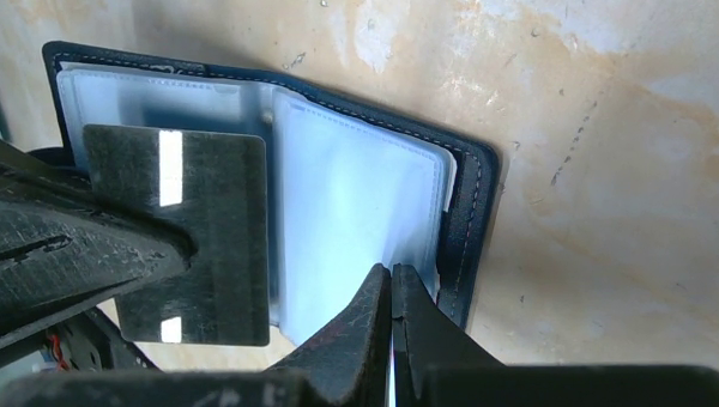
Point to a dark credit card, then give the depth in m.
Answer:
[195,235], 0.181 m

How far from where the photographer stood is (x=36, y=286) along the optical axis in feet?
0.58

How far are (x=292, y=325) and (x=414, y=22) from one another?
12.0cm

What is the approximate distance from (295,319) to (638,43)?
14.6 centimetres

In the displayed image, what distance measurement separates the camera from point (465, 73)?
12.2 cm

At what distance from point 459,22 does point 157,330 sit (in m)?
0.15

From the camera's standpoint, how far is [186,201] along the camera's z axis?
176mm

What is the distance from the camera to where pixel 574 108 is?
0.11 metres

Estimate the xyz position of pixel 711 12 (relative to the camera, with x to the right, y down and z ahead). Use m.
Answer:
(0.062, -0.034, 0.085)

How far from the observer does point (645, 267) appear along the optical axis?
108 millimetres

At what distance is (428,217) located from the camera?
0.14 m

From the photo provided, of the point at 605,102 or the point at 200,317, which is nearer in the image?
the point at 605,102

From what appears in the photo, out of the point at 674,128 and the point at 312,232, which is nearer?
the point at 674,128

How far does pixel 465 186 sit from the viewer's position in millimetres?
129

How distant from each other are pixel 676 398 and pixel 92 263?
0.584 ft

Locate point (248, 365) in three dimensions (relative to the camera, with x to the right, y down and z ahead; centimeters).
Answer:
(-5.3, 7.8, 25.5)

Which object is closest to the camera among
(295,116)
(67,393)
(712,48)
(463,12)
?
(67,393)

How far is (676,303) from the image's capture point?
0.11m
